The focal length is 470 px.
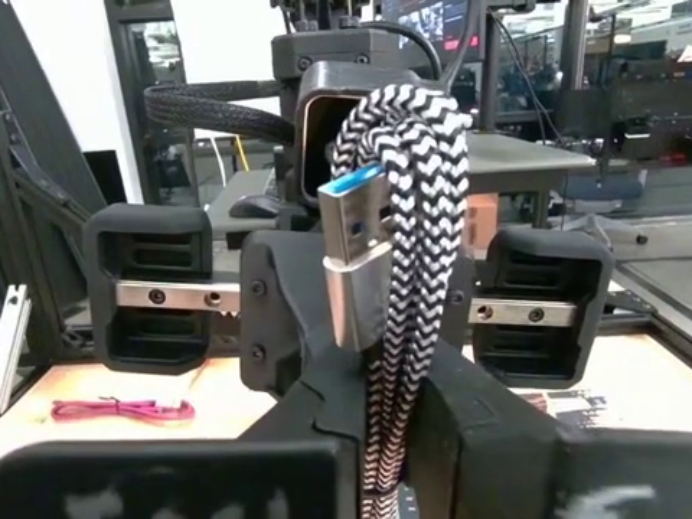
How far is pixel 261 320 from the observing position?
0.552ft

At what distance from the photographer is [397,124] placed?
7.5 cm

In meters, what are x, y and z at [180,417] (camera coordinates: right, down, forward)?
(-0.160, 0.153, 0.451)

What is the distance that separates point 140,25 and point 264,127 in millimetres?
3583

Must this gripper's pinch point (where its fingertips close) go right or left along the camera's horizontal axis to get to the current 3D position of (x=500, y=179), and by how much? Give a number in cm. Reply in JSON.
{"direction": "right", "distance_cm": 28.2}

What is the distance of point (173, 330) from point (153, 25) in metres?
3.55

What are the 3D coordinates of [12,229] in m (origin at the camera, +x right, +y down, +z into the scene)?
(-0.363, -0.032, 0.498)

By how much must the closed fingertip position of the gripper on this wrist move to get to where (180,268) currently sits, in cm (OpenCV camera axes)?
(-6.9, -1.5, 6.1)

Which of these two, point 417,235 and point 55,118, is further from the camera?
point 55,118

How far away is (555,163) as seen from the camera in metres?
0.89

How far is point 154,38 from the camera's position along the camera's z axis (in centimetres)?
313.1

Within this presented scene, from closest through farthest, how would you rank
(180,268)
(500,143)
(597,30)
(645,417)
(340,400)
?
1. (340,400)
2. (180,268)
3. (645,417)
4. (500,143)
5. (597,30)

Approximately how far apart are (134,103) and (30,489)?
3730mm

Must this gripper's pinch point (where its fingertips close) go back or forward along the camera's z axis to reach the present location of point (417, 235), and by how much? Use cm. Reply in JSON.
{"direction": "back", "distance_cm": 3.4}

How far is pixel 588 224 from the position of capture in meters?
3.11

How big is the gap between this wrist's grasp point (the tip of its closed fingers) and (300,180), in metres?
0.08

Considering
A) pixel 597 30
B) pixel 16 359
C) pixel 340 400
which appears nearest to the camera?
pixel 340 400

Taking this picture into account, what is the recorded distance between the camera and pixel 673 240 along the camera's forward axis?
3086 millimetres

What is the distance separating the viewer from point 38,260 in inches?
20.23

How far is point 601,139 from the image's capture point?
204.7 cm

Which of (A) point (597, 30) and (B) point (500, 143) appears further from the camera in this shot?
(A) point (597, 30)

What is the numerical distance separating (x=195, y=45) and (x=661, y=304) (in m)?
2.84

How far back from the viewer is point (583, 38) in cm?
309.9

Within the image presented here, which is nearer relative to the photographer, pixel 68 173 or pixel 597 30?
pixel 68 173

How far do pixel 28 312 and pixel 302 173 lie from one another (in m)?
0.50

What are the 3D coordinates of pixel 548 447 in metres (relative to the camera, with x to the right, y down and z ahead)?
(0.017, 0.016, 0.040)

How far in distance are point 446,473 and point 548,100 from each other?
11.726ft
